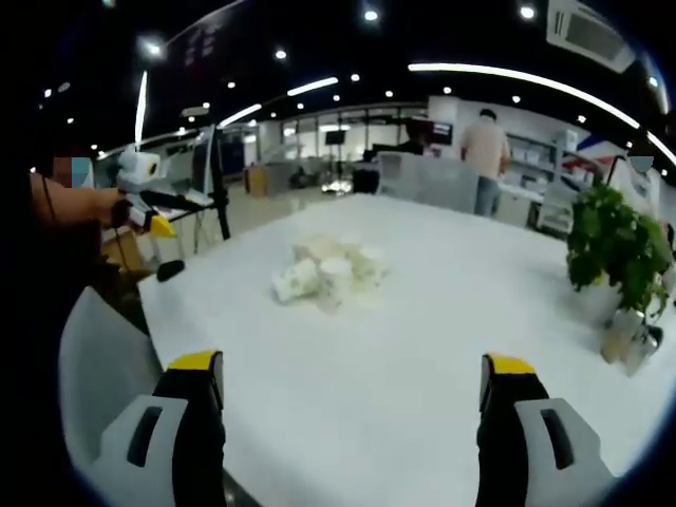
Estimate depth: pixel <191, 269>. I need it in cm. Answer: 50.5 centimetres
For this image, determine the depth of pixel <289, 118>. I need it in cm. Answer: 533.0 centimetres
What is the distance between the camera and pixel <210, 133>? I need it in cm. Answer: 50.0 centimetres
